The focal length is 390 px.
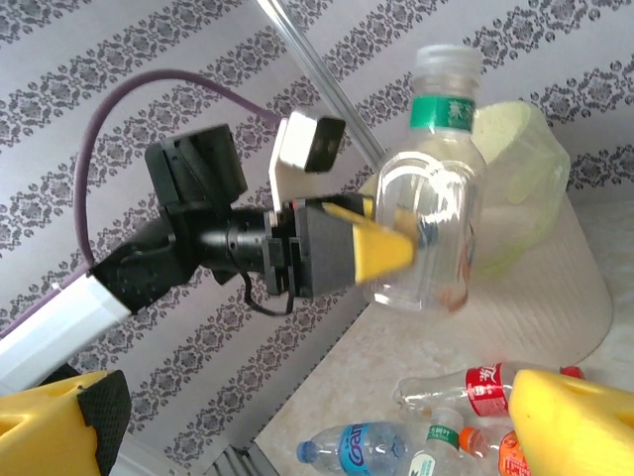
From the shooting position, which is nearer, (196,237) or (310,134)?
(310,134)

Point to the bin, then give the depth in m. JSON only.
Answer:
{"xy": [530, 188], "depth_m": 0.380}

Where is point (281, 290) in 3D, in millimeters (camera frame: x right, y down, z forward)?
(-25, 33, 271)

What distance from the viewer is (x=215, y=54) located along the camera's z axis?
2.749 ft

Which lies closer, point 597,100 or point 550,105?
point 597,100

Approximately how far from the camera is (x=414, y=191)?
0.235m

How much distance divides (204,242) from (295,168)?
110 mm

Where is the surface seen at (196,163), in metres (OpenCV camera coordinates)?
(-0.093, -0.061, 0.299)

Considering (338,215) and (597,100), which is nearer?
(338,215)

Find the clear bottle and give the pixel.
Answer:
(436, 198)

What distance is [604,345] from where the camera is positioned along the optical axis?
1.591 ft

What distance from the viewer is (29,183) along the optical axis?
0.678m

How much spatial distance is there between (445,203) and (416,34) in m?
0.615

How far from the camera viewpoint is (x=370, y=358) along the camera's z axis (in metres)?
0.764

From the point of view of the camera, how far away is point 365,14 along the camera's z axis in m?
0.760

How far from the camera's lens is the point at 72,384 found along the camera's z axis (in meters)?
0.083

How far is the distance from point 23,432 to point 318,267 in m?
0.189

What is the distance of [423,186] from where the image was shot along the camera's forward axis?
0.760 feet

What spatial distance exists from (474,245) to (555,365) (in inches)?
13.57
